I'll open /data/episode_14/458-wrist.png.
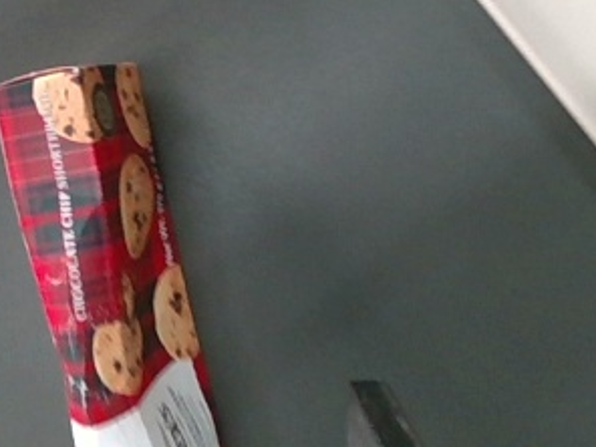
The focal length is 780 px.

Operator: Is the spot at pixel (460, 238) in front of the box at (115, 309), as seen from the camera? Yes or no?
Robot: No
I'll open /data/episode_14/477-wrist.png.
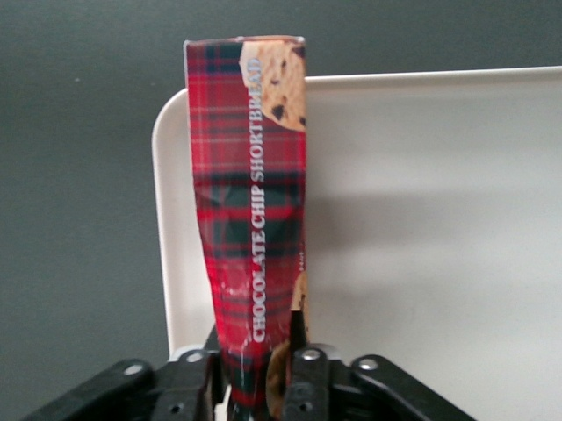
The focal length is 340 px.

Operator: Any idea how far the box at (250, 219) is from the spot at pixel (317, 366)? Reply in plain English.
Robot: The actual distance between the box at (250, 219) and the spot at pixel (317, 366) is close to 5.2 cm.
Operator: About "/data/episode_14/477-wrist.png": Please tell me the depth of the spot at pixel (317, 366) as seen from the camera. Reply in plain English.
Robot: The distance from the camera to the spot at pixel (317, 366) is 10.9 cm.
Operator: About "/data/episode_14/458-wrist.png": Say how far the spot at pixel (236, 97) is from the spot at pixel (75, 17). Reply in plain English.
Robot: The distance from the spot at pixel (236, 97) to the spot at pixel (75, 17) is 9.1 cm.
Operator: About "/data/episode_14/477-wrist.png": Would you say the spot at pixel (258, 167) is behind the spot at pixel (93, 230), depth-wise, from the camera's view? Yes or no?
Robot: No
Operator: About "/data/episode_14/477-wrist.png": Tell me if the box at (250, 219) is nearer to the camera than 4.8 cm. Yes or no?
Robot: No
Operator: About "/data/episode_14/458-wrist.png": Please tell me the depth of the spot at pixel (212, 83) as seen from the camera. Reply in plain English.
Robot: Relative to the camera, the spot at pixel (212, 83) sits at a depth of 37.8 cm.
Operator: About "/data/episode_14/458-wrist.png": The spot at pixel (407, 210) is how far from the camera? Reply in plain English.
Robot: The range from the camera to the spot at pixel (407, 210) is 38.8 cm.
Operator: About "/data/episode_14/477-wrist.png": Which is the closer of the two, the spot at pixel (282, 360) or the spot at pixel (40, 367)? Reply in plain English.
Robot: Of the two, the spot at pixel (282, 360) and the spot at pixel (40, 367), the one nearest the camera is the spot at pixel (282, 360).
